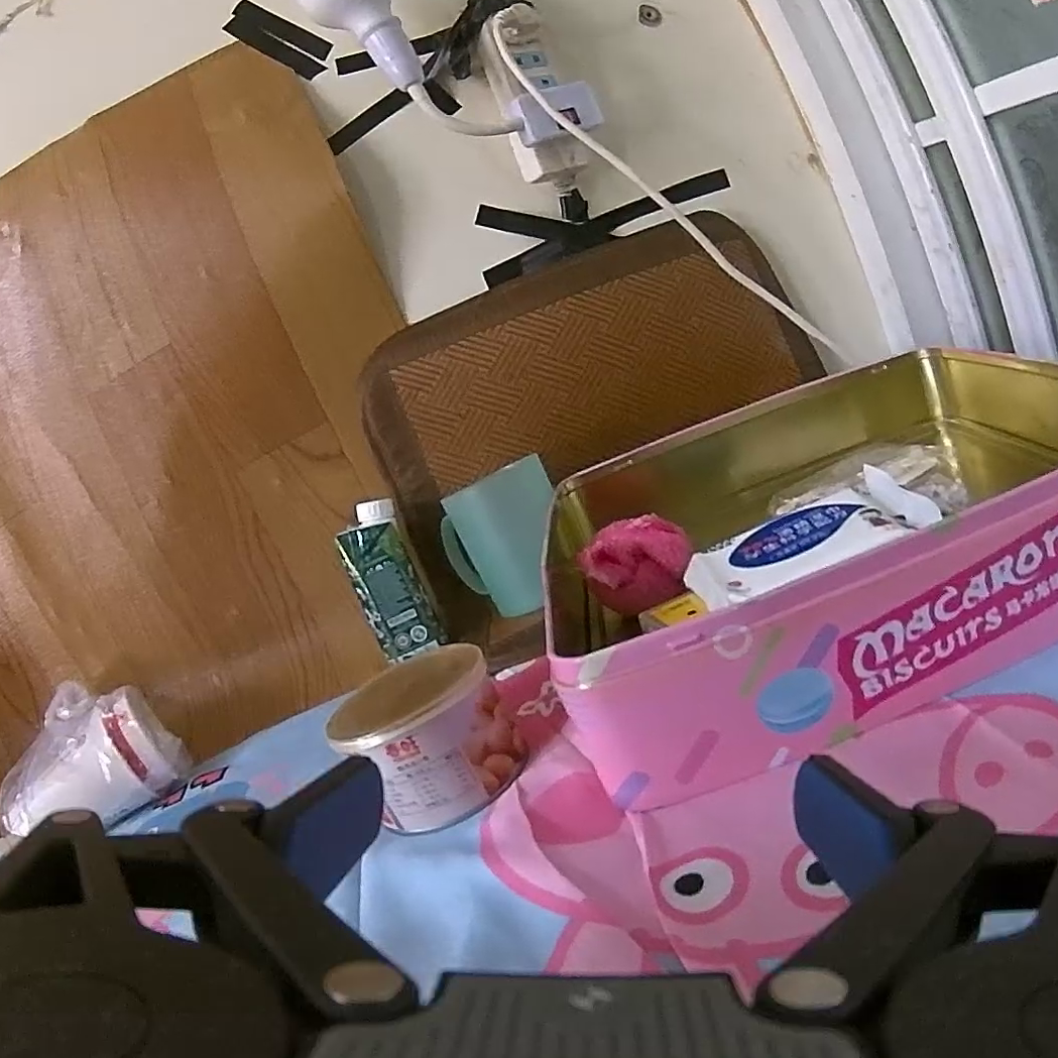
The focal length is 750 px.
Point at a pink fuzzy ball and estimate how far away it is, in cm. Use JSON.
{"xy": [634, 562], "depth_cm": 41.5}
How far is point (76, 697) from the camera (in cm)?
53.0
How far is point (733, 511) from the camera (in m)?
0.541
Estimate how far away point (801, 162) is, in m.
0.601
